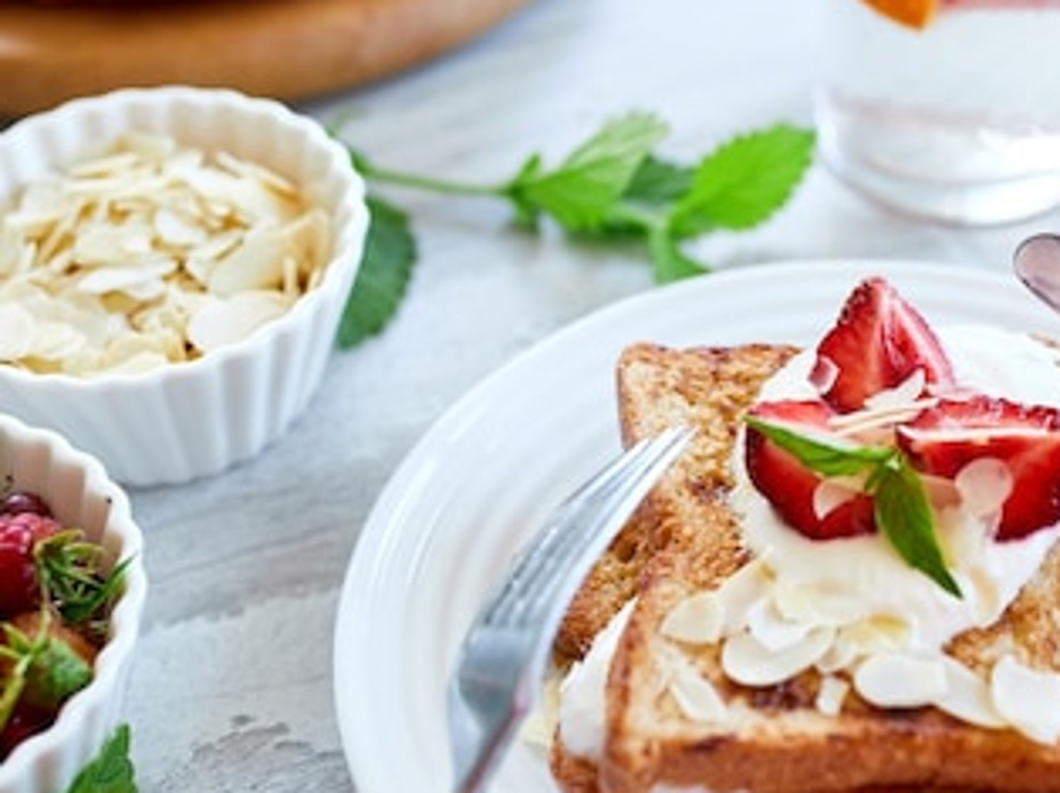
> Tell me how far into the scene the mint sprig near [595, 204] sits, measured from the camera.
About 64.7 centimetres
